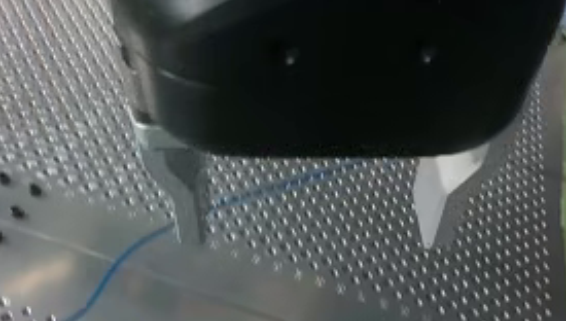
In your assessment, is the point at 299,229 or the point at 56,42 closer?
the point at 299,229

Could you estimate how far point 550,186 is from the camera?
721 mm

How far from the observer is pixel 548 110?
83.9 cm

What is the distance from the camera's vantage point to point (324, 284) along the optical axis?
21.51 inches

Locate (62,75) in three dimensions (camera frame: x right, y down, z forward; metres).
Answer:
(-0.237, -0.092, 0.679)

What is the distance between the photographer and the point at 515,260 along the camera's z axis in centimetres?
62.2

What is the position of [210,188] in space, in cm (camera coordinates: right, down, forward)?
(-7.0, 2.7, 60.1)

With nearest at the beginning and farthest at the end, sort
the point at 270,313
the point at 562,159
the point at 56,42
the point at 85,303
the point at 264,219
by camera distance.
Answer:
the point at 85,303 < the point at 270,313 < the point at 264,219 < the point at 56,42 < the point at 562,159

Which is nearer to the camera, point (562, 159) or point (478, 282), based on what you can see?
point (478, 282)

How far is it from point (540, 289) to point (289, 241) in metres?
0.246

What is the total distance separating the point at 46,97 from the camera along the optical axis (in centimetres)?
64.6

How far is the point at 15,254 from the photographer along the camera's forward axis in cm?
49.9

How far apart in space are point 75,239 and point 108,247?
2.9 cm

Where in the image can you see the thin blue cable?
[105, 278]

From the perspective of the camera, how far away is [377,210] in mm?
631

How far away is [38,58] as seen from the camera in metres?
0.690

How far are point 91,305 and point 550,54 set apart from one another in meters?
0.770

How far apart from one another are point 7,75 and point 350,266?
408mm
